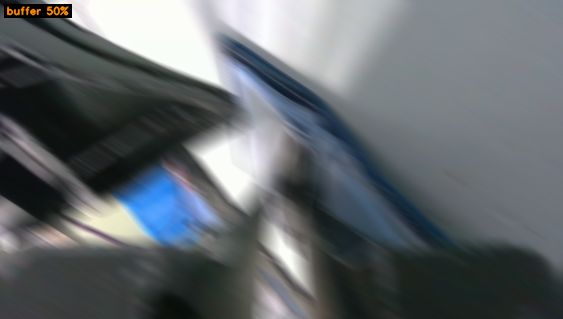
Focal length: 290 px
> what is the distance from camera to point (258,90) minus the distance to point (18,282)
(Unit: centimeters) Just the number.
8.8
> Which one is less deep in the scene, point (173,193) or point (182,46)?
point (182,46)
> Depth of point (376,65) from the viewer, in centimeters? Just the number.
7.7
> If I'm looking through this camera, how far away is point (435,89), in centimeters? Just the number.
6.7
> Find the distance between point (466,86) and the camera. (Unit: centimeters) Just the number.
6.2
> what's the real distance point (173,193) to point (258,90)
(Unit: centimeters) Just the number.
61.4
